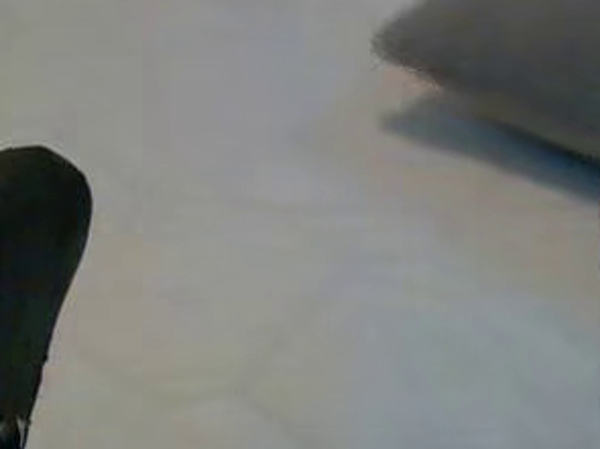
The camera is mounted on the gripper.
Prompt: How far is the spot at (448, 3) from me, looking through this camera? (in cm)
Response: 39.8 centimeters

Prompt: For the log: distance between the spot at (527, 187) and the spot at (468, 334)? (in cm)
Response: 9.8 centimeters

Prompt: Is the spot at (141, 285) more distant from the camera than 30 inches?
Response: no

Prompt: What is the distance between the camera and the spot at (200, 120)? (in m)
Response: 0.487 meters

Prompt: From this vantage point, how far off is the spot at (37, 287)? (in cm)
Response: 8.8 centimeters

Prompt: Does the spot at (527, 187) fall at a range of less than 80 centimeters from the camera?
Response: yes

